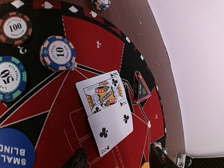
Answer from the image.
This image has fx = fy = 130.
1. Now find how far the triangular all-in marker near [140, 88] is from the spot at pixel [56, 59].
17.1 centimetres
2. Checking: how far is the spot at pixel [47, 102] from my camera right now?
12.2 centimetres
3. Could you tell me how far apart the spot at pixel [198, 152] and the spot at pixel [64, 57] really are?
72.7 centimetres
